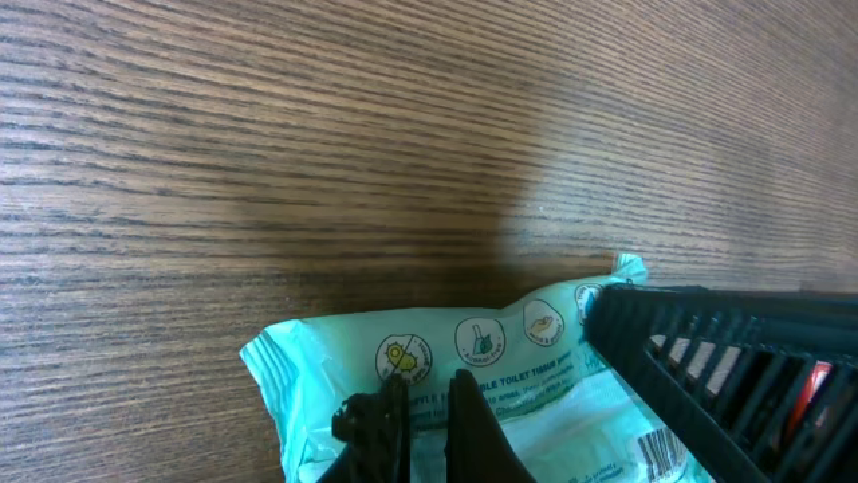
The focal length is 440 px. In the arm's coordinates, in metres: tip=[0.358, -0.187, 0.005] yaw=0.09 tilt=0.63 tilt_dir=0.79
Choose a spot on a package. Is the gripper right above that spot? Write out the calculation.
Package: pixel (319, 360)
Spot straight below the gripper: (425, 397)
Gap right in the image ≈ -0.021 m
Gap up in the image ≈ 0.009 m
Image right, in the arm's axes = (cos(yaw), sin(yaw)) = (cos(0.09), sin(0.09)) = (0.996, 0.090)
Image up, in the arm's axes = (-sin(yaw), cos(yaw)) = (-0.090, 0.996)
Move = gap right × image right + gap up × image up = -0.021 × (0.996, 0.090) + 0.009 × (-0.090, 0.996) = (-0.022, 0.007) m
New position = tip + move = (0.358, -0.187) + (-0.022, 0.007) = (0.336, -0.180) m
Length of the move = √((-0.022)² + 0.007²) = 0.023 m
Lined up (within 0.02 m)? 0.023 ≥ 0.02, so no
